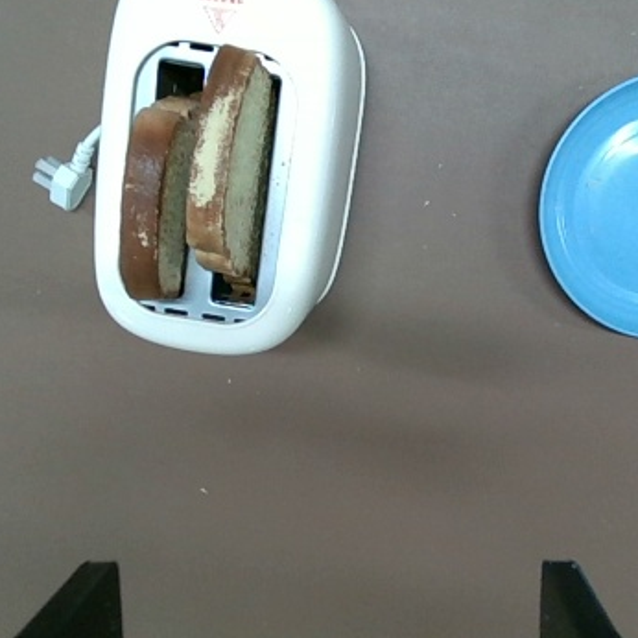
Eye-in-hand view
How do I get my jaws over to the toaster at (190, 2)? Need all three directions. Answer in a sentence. Reaching the toaster at (190, 2) means the fingers travel 8.8 cm to the left, 20.3 cm up and 22.7 cm forward.
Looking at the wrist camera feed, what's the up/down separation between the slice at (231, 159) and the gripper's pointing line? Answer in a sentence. Looking through the wrist camera, the vertical separation between the gripper's forward line and the slice at (231, 159) is 11.5 cm up.
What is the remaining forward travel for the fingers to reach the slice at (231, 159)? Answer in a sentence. The slice at (231, 159) lies ahead of the gripper tips, along the gripper axis, by 17.3 cm.
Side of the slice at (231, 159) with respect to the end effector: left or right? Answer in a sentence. Relative to the gripper, the slice at (231, 159) is on the left.
